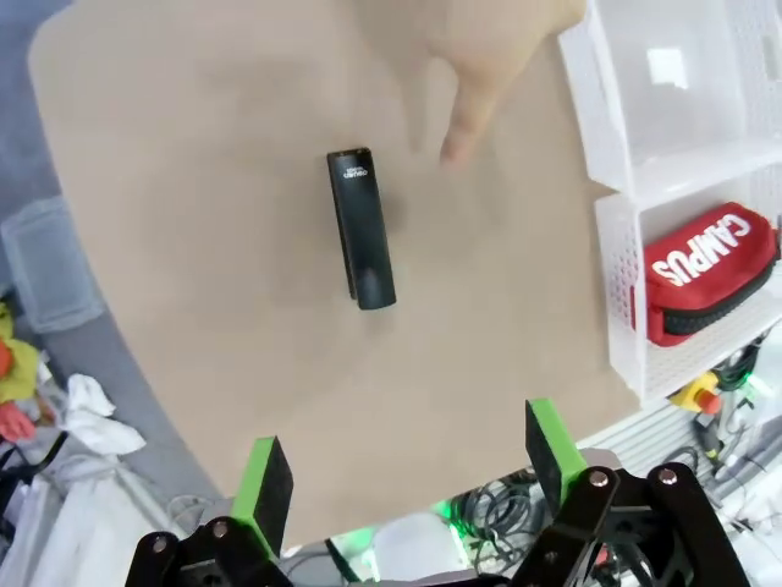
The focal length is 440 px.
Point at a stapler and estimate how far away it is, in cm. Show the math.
Position in the image: (361, 228)
Opposite edges: (348, 149), (375, 308)
Size in the image = sqrt((375 - 348)^2 + (308 - 149)^2) = 161 px
True size: about 11.3 cm
Distance = focal length * true size / size in the image = 440 * 11.3 / 161 = 30.9 cm
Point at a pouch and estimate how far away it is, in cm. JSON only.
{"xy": [714, 269], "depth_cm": 36.5}
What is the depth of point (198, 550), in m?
0.095
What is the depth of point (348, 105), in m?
0.311
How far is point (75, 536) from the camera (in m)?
1.066
